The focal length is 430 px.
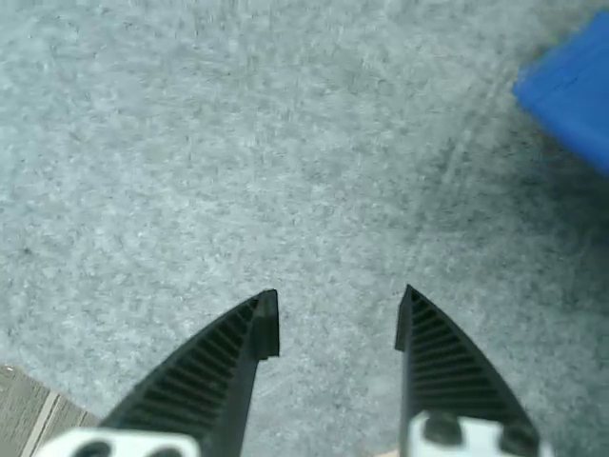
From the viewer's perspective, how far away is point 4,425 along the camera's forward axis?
3.427 feet

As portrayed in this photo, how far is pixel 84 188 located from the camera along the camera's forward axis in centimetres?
27.2

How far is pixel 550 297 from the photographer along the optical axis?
0.229 meters

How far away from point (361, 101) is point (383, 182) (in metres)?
0.047

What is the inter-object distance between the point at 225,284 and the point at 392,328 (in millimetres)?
102

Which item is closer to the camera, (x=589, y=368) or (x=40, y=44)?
(x=589, y=368)

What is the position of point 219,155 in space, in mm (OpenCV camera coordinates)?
(-50, -44, 256)

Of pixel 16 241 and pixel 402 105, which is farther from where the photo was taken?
pixel 16 241

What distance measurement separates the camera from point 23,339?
285 mm

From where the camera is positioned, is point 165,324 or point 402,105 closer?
point 402,105

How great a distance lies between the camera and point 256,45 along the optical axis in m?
0.249

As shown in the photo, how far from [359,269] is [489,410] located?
16.4 cm

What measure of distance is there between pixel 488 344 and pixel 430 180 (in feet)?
0.308

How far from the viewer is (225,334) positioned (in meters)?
0.110

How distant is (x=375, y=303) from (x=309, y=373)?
0.058m

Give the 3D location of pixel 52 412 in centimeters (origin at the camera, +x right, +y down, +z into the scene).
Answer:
(-59.4, 43.4, 102.3)

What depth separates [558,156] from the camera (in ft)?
0.738

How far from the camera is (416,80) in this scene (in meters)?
0.234

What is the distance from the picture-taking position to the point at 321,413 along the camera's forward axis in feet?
0.842

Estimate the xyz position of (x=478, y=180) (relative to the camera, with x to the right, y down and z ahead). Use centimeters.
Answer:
(9.4, -2.7, 23.2)

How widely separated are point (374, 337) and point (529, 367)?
8.3cm
